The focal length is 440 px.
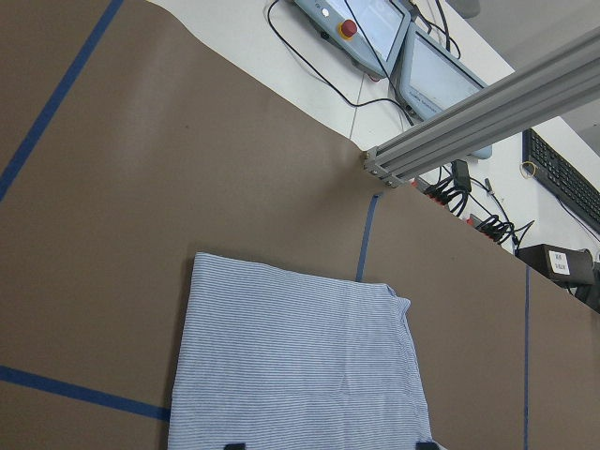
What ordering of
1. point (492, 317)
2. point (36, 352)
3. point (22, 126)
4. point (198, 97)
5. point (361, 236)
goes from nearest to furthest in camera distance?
point (36, 352) < point (22, 126) < point (198, 97) < point (361, 236) < point (492, 317)

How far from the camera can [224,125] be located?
51.5 centimetres

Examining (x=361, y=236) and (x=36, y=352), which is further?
(x=361, y=236)

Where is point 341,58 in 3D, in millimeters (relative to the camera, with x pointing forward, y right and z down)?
(835, 79, -324)

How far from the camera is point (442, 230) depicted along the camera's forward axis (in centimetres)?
71.3

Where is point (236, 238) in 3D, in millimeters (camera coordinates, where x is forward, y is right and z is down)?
(488, -71, 12)

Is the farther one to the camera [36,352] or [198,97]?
[198,97]

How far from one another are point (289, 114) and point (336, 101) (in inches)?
9.66

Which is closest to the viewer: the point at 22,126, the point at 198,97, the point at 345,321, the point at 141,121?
the point at 22,126

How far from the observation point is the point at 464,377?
65.5cm

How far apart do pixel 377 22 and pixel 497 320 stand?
0.613 m

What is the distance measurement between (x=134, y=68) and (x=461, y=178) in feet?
2.365

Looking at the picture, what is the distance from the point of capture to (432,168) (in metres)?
0.587

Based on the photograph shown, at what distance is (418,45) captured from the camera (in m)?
0.947

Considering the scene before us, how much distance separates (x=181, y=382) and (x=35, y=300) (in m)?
0.147

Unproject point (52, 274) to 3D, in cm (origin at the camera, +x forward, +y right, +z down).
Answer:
(37.4, -21.3, 4.0)

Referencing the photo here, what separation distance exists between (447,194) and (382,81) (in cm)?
26.9

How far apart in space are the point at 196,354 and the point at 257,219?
16.5 centimetres

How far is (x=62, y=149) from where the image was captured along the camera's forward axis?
404 mm

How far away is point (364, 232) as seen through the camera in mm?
607

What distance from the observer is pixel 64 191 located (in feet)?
1.299

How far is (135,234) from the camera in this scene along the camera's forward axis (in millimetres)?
423

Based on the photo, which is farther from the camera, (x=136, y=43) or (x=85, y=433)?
(x=136, y=43)
